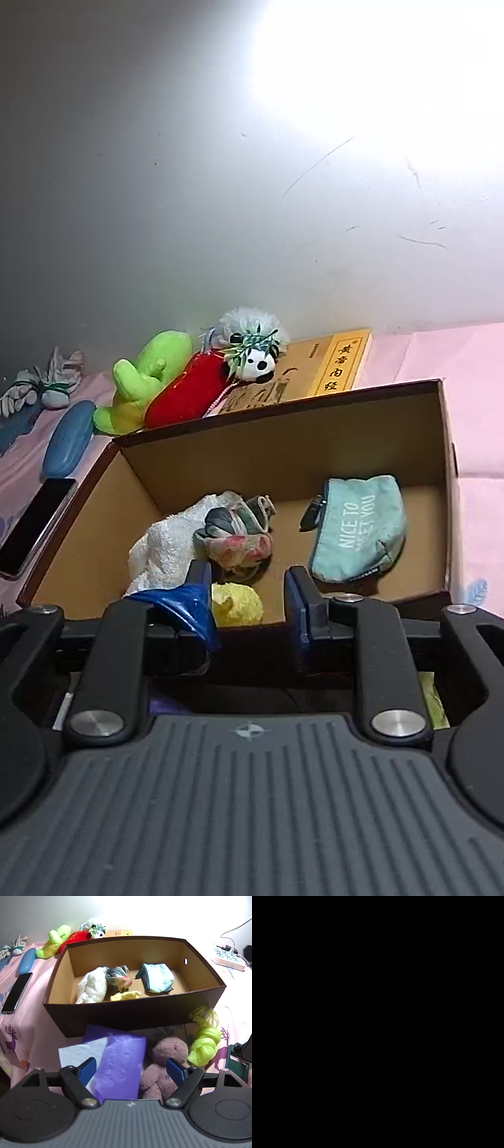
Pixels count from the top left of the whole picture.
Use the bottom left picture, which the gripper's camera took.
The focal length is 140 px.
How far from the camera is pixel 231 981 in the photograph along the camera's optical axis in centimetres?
38.2

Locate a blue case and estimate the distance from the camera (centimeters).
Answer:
(26, 961), 43.0 centimeters

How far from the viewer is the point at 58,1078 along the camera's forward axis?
0.279ft

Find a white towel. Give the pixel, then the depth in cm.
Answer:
(93, 988), 30.0 cm

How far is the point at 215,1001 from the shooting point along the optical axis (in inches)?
9.47

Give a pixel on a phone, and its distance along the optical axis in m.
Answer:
(17, 993), 0.375 m

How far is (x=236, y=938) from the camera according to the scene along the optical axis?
1.616ft

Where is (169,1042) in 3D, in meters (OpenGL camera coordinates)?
(0.068, -0.032, -0.217)

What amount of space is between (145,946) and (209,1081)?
13.98 inches

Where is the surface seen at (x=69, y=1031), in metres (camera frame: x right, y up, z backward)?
(-0.108, -0.018, -0.261)

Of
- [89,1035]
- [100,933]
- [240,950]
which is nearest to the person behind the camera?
[89,1035]

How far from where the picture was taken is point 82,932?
1.600ft

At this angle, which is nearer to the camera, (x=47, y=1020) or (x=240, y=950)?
(x=47, y=1020)

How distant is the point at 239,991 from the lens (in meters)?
0.356

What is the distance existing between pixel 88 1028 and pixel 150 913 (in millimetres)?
570

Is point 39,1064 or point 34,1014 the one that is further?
point 34,1014

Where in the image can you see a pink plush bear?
(164, 1060)

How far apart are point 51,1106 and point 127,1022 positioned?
204 millimetres

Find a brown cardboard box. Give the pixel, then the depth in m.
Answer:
[133,1014], 0.229 m

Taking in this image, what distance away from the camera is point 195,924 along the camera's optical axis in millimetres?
498

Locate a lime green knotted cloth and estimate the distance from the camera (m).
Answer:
(203,1045), 0.226 m

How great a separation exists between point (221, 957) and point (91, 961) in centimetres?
47.1

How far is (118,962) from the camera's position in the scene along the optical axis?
1.227ft
